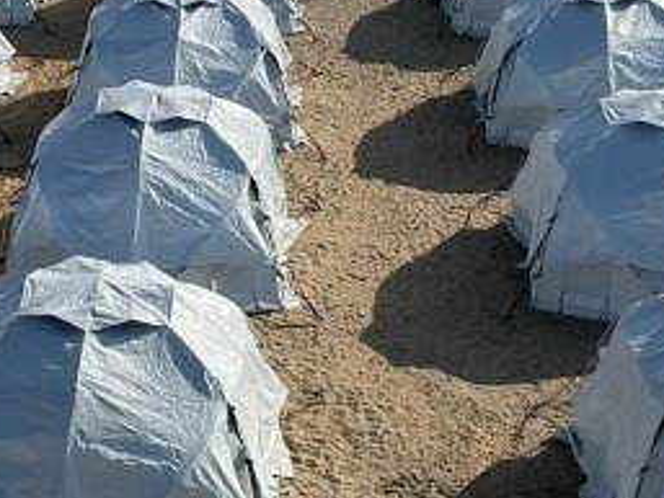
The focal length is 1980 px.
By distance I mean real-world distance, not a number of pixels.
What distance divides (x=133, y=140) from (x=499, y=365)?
14.4ft

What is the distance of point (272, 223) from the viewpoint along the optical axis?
68.5 ft

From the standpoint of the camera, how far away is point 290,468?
1701 cm

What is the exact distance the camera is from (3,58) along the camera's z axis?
25.8 metres

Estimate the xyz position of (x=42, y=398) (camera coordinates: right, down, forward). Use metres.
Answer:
(-2.25, 1.17, 15.33)

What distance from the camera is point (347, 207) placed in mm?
22709

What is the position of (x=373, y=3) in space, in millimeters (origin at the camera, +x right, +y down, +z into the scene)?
(628, -3748, 30228)

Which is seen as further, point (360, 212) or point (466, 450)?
point (360, 212)

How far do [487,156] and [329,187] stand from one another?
2261 mm

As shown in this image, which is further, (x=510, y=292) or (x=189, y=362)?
(x=510, y=292)

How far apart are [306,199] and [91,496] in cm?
834

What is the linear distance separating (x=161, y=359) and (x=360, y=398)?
307 centimetres

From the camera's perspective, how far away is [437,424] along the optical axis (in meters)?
18.0

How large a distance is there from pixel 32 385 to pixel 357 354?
4658 mm

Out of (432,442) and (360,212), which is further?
(360,212)

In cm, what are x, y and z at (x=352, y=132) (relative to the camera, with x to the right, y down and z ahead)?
(26, -147, 2500)

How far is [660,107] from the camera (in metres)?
21.3

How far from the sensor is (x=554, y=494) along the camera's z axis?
55.7ft

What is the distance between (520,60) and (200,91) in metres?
4.38

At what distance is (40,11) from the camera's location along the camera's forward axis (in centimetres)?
2930

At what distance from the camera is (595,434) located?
17.0 metres
